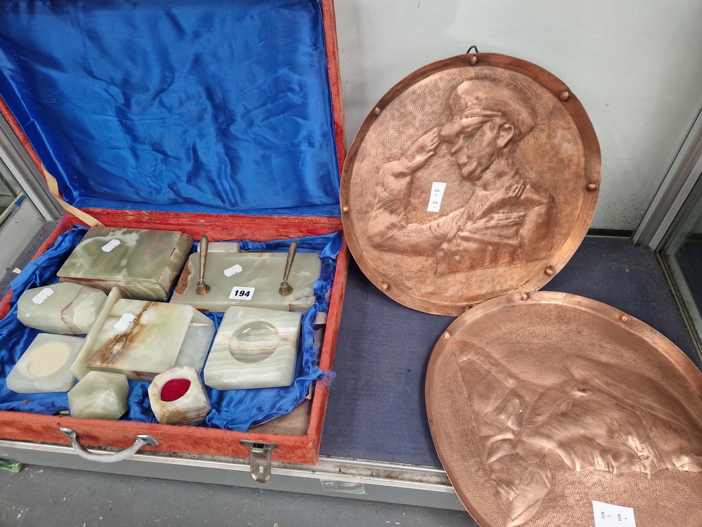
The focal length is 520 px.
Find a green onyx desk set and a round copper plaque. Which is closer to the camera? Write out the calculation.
Green onyx desk set: at (248, 279), depth ~ 85.3 cm
Round copper plaque: at (469, 182), depth ~ 71.7 cm
Comparison: 71.7 < 85.3
Closer to the camera: round copper plaque
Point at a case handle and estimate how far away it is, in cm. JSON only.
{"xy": [107, 456], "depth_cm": 66.4}
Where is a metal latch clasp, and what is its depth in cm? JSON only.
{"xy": [259, 458], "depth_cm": 67.8}
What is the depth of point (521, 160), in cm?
69.6
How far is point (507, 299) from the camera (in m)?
0.76
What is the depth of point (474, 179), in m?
0.71
